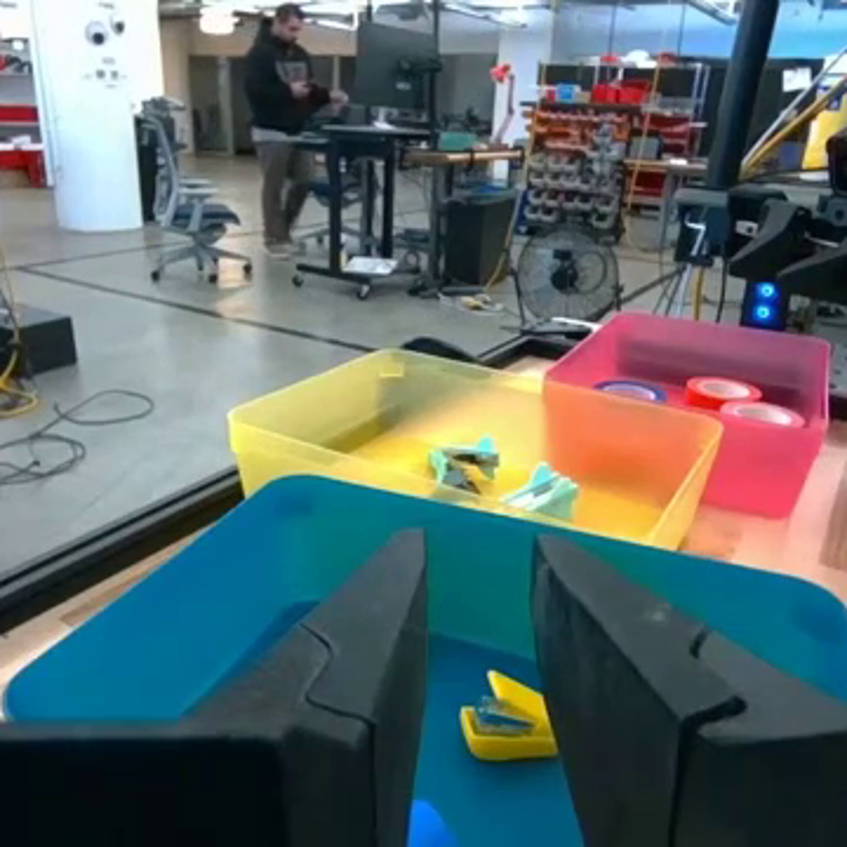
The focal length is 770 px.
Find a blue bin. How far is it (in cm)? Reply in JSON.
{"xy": [212, 608], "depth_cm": 33.4}
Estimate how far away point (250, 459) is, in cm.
45.9
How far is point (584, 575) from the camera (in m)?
0.089
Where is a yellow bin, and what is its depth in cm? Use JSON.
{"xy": [354, 424], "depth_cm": 56.6}
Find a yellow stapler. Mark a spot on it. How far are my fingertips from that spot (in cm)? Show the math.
Where the fingertips would meet: at (481, 565), depth ≈ 11.0 cm
Yellow stapler: at (507, 725), depth ≈ 31.5 cm
Ahead = object depth - fingertip depth = 31.5 - 11.0 = 20.5 cm
Right of the fingertips ≈ 3.0 cm
Down from the fingertips ≈ 10.3 cm
Distance = √(ahead² + right² + down²) = √(20.5² + 3.0² + 10.3²) = 23.1 cm
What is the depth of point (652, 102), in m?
4.184
